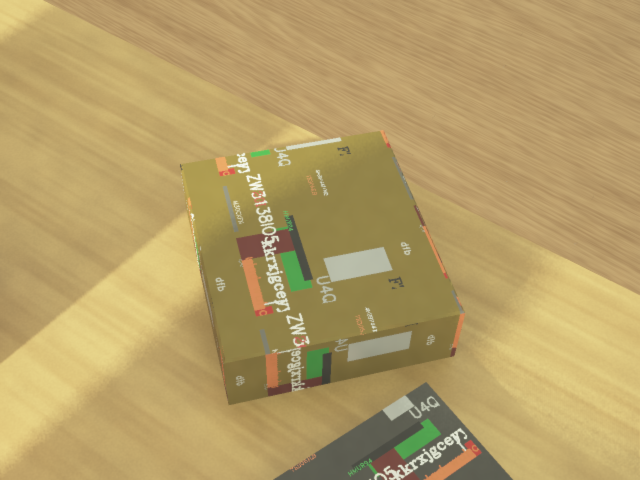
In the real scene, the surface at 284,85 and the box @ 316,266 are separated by 42 inches, point to point.
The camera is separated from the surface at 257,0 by 58 inches.
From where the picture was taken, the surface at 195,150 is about 14 inches away.
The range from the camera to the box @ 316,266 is 11 inches.
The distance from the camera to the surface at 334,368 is 11 inches.
